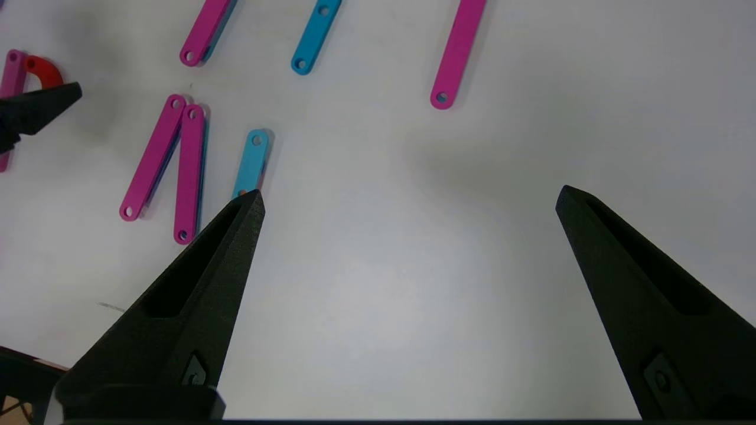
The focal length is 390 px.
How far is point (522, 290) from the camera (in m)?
0.311
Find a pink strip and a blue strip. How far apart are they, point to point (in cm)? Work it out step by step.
Pink strip: at (169, 121), depth ≈ 35.5 cm
Blue strip: at (310, 52), depth ≈ 33.4 cm
Difference across the image ≈ 14.6 cm
Depth difference = 35.5 − 33.4 = 2.1 cm
Straight-line distance = √(difference across the image² + depth difference²) = √(14.6² + 2.1²) = 14.8 cm
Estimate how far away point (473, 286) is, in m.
0.317
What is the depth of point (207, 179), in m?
0.359
